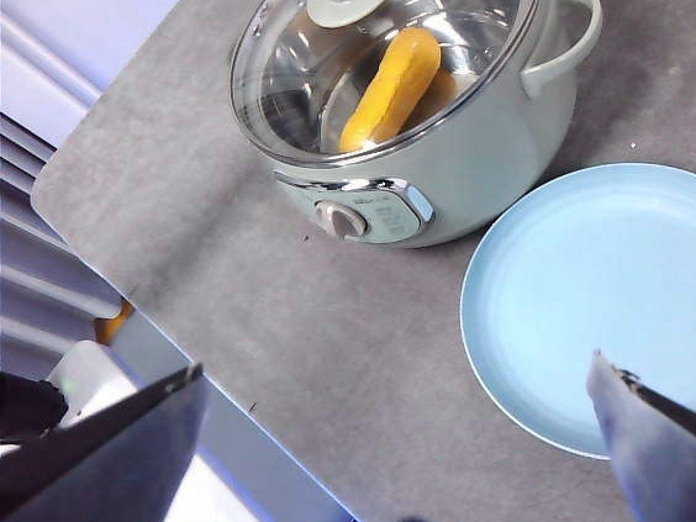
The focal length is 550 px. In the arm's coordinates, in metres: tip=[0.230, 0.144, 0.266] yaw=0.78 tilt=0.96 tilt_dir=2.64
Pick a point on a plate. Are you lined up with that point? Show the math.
Plate: pixel (639, 263)
Spot straight below the gripper: (555, 513)
Gap right in the picture ≈ 0.078 m
Gap up in the picture ≈ 0.152 m
Picture right, in the arm's axes = (cos(yaw), sin(yaw)) = (cos(0.78), sin(0.78)) = (0.711, 0.703)
Picture up, in the arm's axes = (-sin(yaw), cos(yaw)) = (-0.703, 0.711)
Move = gap right × picture right + gap up × picture up = 0.078 × (0.711, 0.703) + 0.152 × (-0.703, 0.711) = (-0.051, 0.163) m
Target = tip + move = (0.230, 0.144) + (-0.051, 0.163) = (0.179, 0.307) m
Length of the move = √((-0.051)² + 0.163²) = 0.171 m
Lined up (within 0.02 m)? 0.171 ≥ 0.02, so no
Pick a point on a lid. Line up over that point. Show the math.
Lid: pixel (302, 74)
Spot straight below the gripper: (555, 513)
Gap right in the picture ≈ -0.150 m
Gap up in the picture ≈ 0.331 m
Picture right, in the arm's axes = (cos(yaw), sin(yaw)) = (cos(0.78), sin(0.78)) = (0.711, 0.703)
Picture up, in the arm's axes = (-sin(yaw), cos(yaw)) = (-0.703, 0.711)
Move = gap right × picture right + gap up × picture up = -0.150 × (0.711, 0.703) + 0.331 × (-0.703, 0.711) = (-0.339, 0.130) m
Target = tip + move = (0.230, 0.144) + (-0.339, 0.130) = (-0.109, 0.274) m
Length of the move = √((-0.339)² + 0.130²) = 0.363 m
Lined up before the move (within 0.02 m)? 0.363 ≥ 0.02, so no
